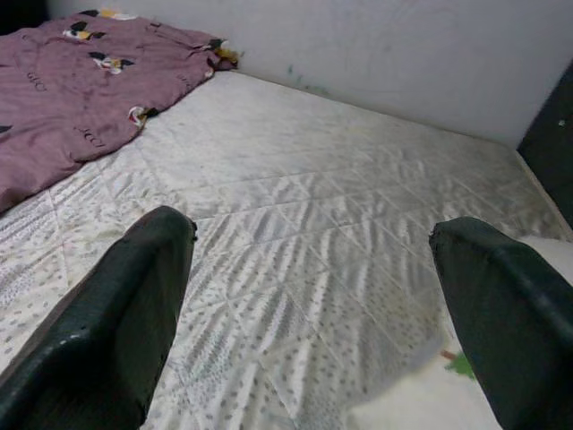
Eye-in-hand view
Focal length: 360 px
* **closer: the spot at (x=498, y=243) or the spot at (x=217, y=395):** the spot at (x=498, y=243)
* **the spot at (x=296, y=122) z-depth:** 43.2 inches
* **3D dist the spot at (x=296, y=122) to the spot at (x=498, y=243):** 41.6 inches
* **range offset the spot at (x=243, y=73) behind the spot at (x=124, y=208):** 27.1 inches
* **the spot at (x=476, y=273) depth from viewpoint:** 3.2 inches
